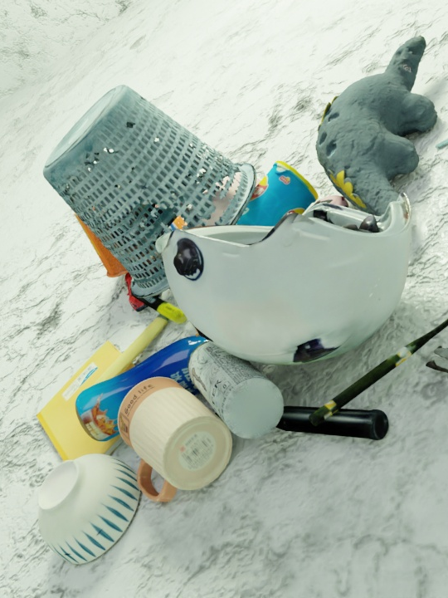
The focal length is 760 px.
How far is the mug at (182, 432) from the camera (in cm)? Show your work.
Edges: (152, 377), (197, 489)
Real span: about 12.2 cm
Span in pixels = sqrt((197 - 152)^2 + (489 - 377)^2) = 121 px
Depth = focal length * real span / span in pixels = 760 * 12.2 / 121 = 76.6 cm
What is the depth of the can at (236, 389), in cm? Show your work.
Edges: (200, 344), (271, 430)
Real span: about 11.0 cm
Span in pixels = sqrt((271 - 200)^2 + (430 - 344)^2) = 112 px
Depth = focal length * real span / span in pixels = 760 * 11.0 / 112 = 74.6 cm
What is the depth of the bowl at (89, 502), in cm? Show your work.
Edges: (89, 454), (89, 562)
Real span: about 11.5 cm
Span in pixels = 562 - 454 = 108 px
Depth = focal length * real span / span in pixels = 760 * 11.5 / 108 = 80.9 cm
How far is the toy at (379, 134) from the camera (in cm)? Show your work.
Edges: (425, 41), (332, 182)
Real span: about 20.9 cm
Span in pixels = sqrt((425 - 332)^2 + (182 - 41)^2) = 169 px
Depth = focal length * real span / span in pixels = 760 * 20.9 / 169 = 94.0 cm
